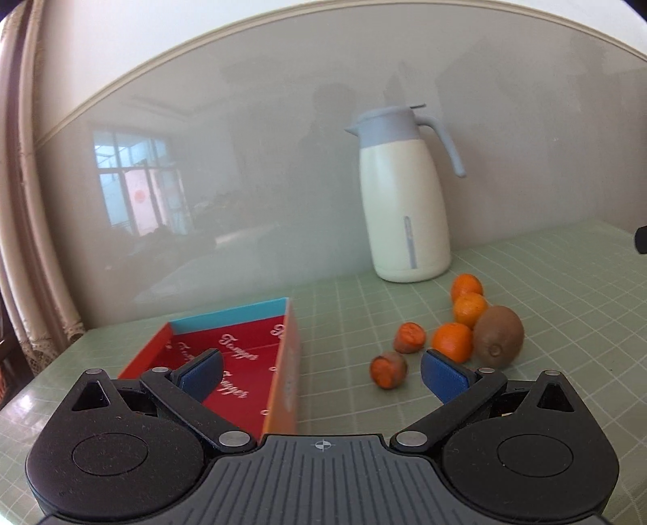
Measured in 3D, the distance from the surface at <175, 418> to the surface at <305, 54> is 59.4 cm.
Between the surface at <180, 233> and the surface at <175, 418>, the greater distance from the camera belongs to the surface at <180, 233>.
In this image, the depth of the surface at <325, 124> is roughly 49.1 cm.
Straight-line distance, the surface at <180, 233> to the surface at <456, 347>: 53.3 cm.
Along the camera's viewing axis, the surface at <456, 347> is 23.4 cm out.
